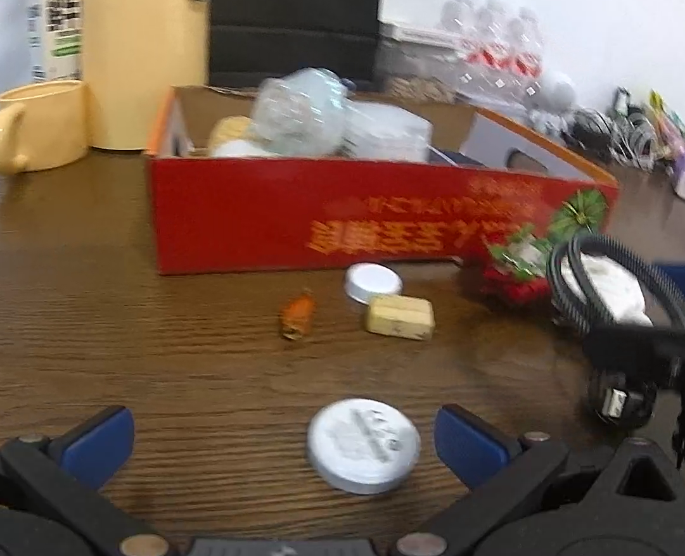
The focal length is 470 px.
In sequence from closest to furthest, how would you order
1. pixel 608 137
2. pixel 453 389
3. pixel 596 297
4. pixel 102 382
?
pixel 596 297 → pixel 102 382 → pixel 453 389 → pixel 608 137

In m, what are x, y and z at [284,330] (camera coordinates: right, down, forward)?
(-0.027, 0.025, 0.223)

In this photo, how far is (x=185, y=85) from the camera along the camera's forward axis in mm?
442

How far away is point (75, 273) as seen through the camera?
25.2 cm

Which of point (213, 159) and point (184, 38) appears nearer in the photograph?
point (213, 159)

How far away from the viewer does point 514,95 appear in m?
0.728

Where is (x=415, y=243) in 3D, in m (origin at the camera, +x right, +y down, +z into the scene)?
(0.045, -0.021, 0.290)

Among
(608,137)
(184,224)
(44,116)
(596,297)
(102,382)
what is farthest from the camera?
(608,137)

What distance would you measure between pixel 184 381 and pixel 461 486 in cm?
12.4

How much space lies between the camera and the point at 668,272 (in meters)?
0.203

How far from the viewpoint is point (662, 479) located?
0.239 feet

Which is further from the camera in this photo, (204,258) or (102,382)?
(204,258)

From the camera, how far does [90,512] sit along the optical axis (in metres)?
0.061

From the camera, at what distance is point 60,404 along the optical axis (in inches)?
6.66

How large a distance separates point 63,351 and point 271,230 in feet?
0.421

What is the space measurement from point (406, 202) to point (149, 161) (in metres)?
0.144

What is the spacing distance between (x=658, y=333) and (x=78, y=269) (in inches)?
11.65

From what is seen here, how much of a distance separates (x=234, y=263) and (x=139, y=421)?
0.383 feet

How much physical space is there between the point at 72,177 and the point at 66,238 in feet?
0.415

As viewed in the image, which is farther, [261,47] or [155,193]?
[261,47]

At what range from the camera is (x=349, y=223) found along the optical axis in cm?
27.0

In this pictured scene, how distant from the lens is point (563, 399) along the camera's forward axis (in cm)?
21.5

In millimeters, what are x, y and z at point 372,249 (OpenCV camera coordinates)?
(18, -17, 285)
